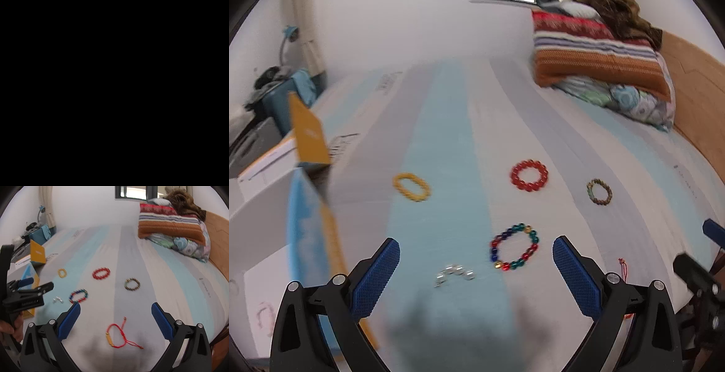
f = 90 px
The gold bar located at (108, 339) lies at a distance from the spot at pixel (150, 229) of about 83.1 cm.
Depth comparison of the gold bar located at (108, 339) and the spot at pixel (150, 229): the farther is the spot at pixel (150, 229).
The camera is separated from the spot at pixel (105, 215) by 94.4 cm.
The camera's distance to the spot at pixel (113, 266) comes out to 42.1 cm.
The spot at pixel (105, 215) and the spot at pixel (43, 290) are 119.6 cm apart.
